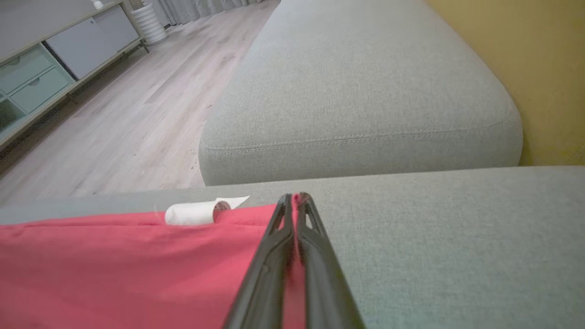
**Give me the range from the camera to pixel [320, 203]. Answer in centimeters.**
23.4 centimeters.

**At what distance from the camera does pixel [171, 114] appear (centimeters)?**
127.1 centimeters.

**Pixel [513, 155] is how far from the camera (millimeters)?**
315 millimeters.

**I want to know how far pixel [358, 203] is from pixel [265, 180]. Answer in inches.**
7.9 inches.

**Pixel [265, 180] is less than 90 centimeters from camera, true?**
Yes.

